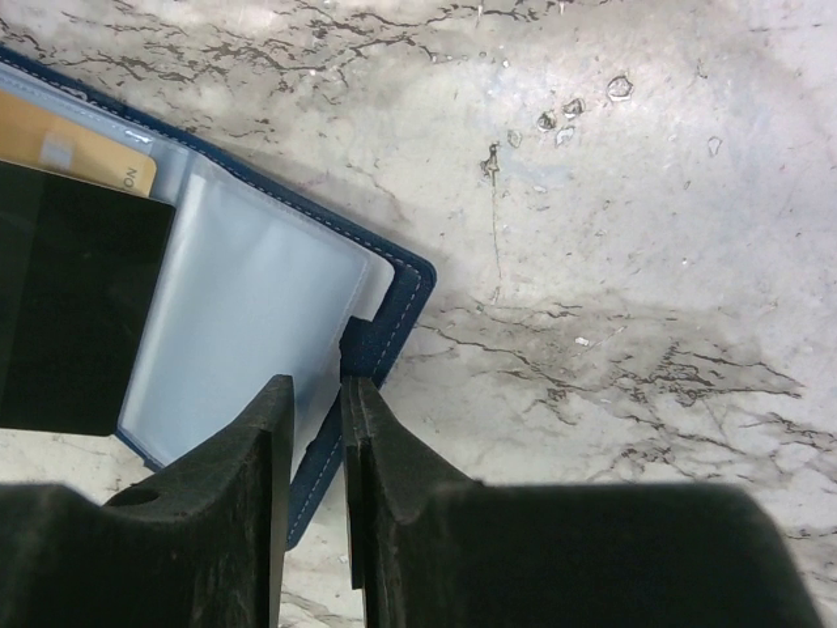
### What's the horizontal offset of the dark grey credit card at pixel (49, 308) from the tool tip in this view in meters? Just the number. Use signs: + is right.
-0.079

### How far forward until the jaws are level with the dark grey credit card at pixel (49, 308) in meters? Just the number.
0.026

